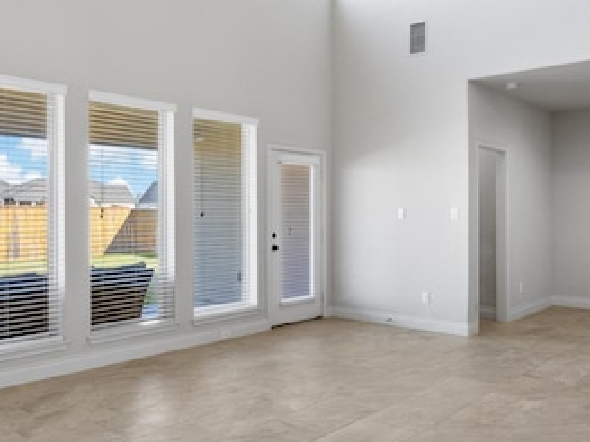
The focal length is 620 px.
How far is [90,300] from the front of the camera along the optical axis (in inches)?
203

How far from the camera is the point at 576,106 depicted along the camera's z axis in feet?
25.6

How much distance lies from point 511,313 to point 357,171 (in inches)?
95.6

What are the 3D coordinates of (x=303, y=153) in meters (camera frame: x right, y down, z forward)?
(0.09, -0.77, 7.10)

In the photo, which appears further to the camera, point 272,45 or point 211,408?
point 272,45

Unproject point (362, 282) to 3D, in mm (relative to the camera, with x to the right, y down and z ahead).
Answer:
(782, 718, 7236)

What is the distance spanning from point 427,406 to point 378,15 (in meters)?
4.59

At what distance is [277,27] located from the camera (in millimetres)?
6762

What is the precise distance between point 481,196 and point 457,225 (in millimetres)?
1362

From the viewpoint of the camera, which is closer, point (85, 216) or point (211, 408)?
point (211, 408)

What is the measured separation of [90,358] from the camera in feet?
16.8

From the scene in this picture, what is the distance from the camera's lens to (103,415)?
3996 mm

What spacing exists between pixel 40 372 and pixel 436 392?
299 cm

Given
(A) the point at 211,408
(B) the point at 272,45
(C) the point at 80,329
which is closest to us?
(A) the point at 211,408

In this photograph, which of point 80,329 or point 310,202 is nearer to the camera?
point 80,329

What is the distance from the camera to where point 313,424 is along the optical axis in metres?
3.83

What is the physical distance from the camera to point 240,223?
6.47 meters

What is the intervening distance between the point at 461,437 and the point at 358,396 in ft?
3.05

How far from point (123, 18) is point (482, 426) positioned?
4.26 m

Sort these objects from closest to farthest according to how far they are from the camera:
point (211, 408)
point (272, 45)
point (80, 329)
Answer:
point (211, 408) → point (80, 329) → point (272, 45)

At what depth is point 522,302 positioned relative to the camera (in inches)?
294

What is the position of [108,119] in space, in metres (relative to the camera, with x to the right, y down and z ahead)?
(-1.58, -0.86, 5.29)

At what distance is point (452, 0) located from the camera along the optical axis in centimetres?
638
